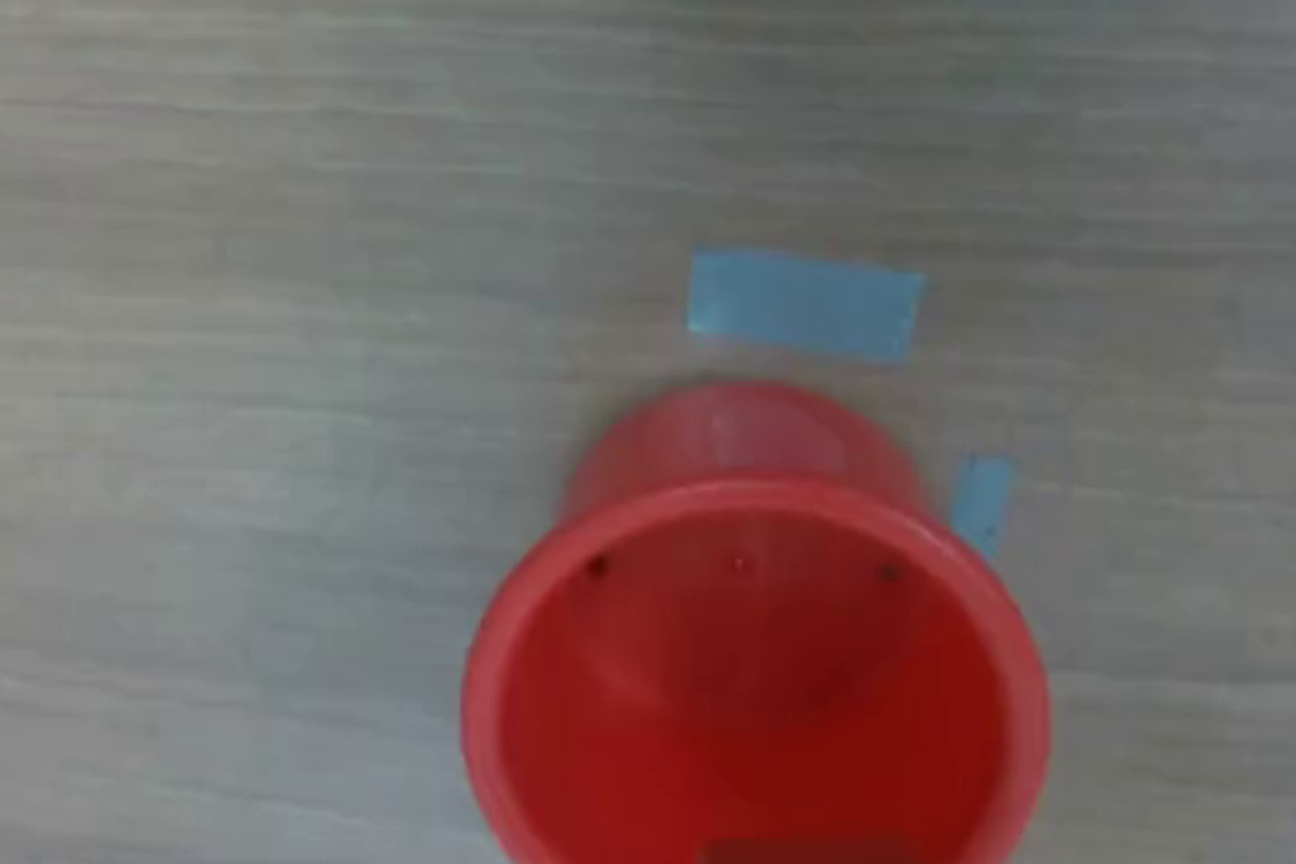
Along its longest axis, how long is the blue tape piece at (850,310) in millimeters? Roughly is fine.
43
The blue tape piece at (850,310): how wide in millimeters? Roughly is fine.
17
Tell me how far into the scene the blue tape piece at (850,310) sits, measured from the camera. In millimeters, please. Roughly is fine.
287
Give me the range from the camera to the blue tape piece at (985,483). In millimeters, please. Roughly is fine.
297
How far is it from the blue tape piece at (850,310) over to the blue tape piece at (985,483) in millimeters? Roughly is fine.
46
